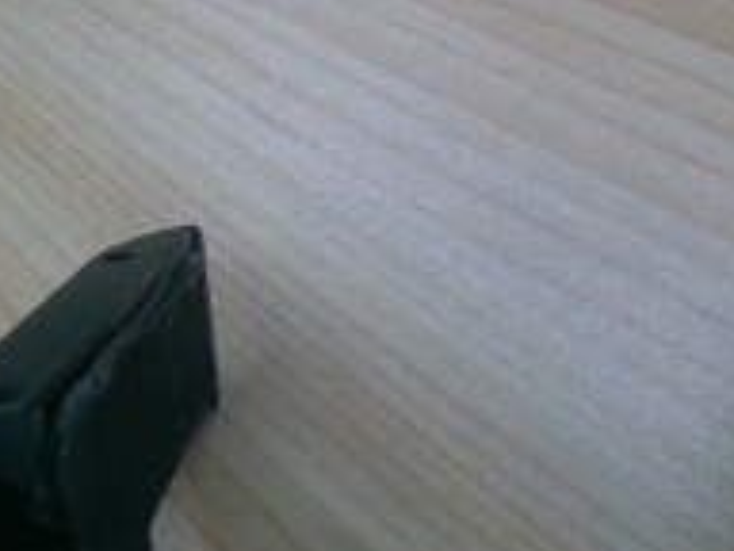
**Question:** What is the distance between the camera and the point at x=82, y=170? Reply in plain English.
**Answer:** The point at x=82, y=170 sits about 0.125 m away.

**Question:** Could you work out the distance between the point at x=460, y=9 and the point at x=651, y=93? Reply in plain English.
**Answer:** They're about 0.034 m apart.

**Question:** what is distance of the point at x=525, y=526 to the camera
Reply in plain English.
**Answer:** Maybe 0.098 m.

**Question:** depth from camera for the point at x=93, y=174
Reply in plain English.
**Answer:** Maybe 0.124 m.

